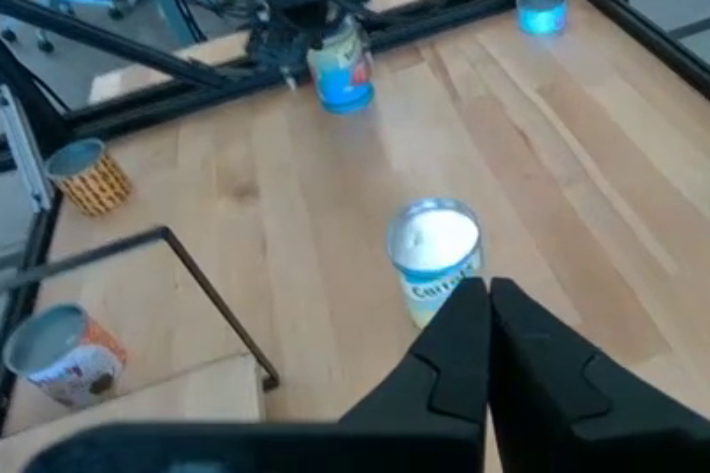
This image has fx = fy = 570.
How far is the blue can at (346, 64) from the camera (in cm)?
67.5
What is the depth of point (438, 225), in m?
0.406
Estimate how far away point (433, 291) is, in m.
0.392
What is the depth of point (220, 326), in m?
0.498
